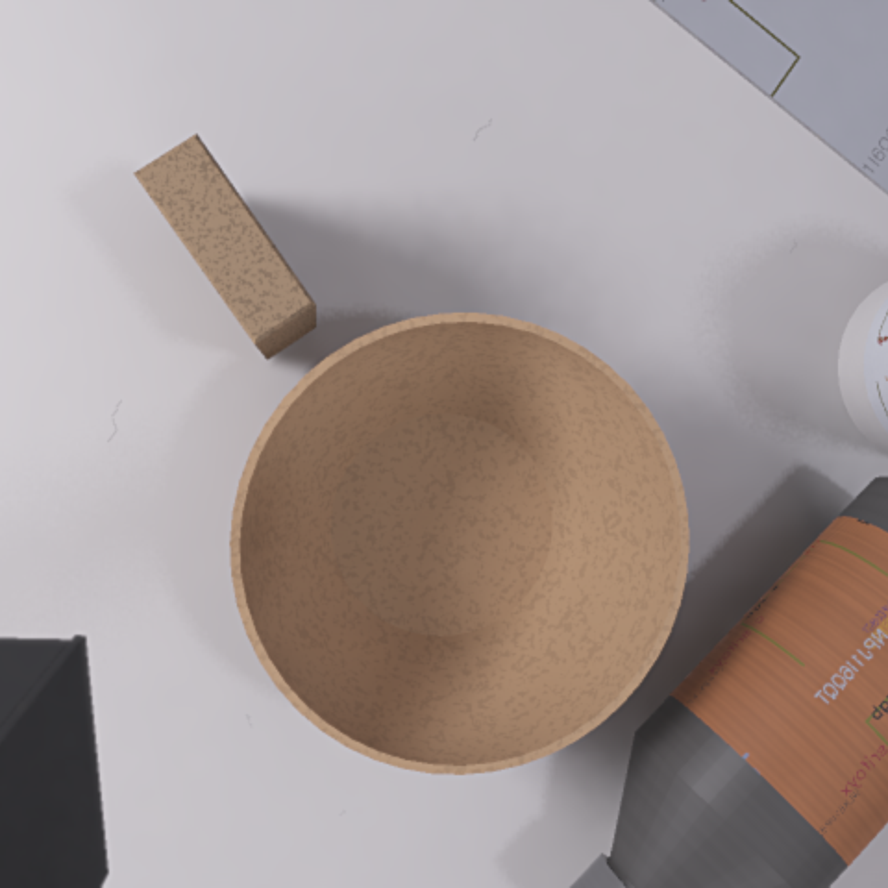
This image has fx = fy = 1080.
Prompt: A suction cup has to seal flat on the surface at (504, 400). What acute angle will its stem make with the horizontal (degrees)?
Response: 32 degrees

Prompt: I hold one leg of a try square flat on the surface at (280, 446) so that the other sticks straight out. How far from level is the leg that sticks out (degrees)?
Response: 16 degrees

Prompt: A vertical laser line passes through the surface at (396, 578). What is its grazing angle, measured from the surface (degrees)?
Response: 90 degrees

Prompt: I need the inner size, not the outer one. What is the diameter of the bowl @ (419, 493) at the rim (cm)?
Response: 9.9 cm

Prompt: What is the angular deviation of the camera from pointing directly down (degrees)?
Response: 7 degrees

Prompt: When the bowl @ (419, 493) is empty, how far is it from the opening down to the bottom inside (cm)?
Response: 4.7 cm

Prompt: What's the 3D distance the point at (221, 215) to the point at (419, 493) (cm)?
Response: 9.5 cm

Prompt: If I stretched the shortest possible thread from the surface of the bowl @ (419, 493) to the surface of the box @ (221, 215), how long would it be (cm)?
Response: 1.0 cm

